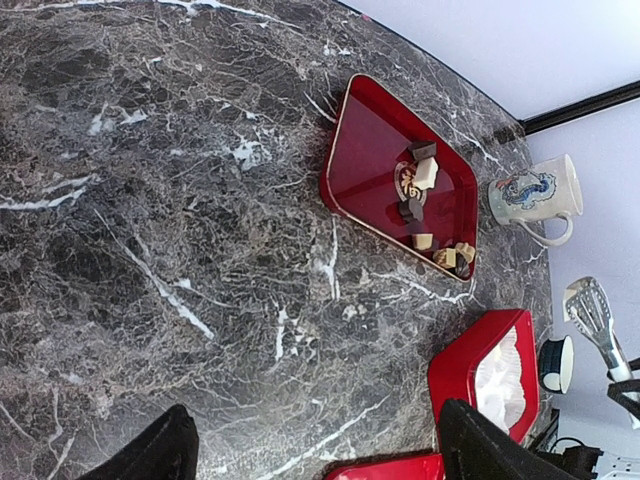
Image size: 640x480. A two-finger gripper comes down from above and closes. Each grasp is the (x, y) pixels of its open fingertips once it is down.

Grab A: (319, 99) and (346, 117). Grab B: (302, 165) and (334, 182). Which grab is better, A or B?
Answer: B

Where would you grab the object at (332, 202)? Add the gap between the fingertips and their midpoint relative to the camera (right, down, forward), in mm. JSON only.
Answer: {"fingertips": [[310, 207], [336, 195]], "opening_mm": 32, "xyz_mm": [11, -34, 291]}

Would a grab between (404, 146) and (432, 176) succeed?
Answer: Yes

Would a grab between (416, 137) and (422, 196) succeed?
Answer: Yes

